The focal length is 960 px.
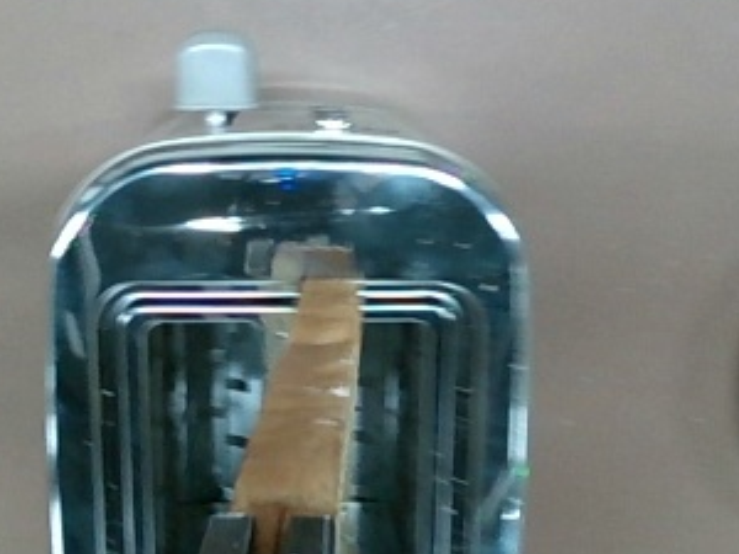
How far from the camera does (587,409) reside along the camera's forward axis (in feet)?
1.685

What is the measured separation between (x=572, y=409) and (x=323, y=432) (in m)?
0.354

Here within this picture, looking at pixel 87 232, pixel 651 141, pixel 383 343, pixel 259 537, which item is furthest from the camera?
pixel 651 141

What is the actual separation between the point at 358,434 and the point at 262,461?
0.491 feet

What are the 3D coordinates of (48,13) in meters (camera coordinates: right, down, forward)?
(-0.152, -0.125, 0.438)

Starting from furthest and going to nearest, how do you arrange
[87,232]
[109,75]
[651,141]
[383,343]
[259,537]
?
[651,141] → [109,75] → [383,343] → [87,232] → [259,537]

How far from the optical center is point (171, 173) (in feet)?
0.920

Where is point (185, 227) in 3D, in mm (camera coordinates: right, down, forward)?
(-55, -15, 283)

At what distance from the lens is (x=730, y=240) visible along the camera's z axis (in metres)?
0.497

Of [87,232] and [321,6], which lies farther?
[321,6]

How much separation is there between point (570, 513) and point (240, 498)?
396 mm

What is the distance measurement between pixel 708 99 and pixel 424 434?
0.862ft

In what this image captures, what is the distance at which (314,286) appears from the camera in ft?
0.810

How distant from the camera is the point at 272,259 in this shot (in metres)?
0.288

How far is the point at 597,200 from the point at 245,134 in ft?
0.816

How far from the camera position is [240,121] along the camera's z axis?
322mm

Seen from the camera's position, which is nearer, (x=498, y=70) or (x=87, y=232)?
(x=87, y=232)

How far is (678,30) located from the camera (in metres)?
0.468

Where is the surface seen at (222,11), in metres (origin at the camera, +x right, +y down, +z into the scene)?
(-0.070, -0.127, 0.445)

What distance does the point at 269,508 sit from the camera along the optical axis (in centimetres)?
16.2

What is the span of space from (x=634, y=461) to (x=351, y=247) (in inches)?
11.67

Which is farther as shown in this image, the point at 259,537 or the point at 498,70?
the point at 498,70

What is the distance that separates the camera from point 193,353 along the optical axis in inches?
11.73
